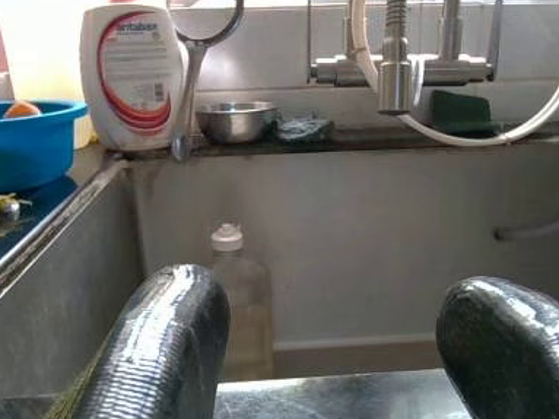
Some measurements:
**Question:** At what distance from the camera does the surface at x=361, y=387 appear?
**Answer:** 0.174 meters

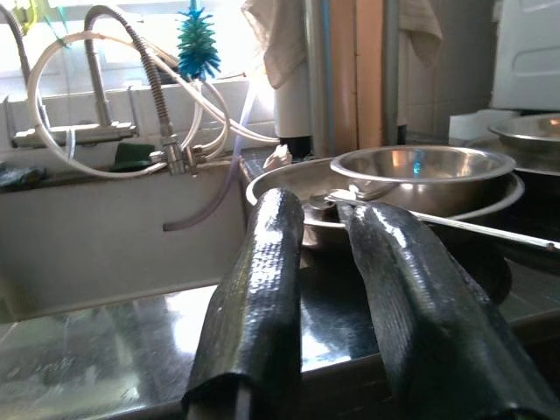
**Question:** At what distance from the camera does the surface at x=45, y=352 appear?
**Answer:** 0.156 meters

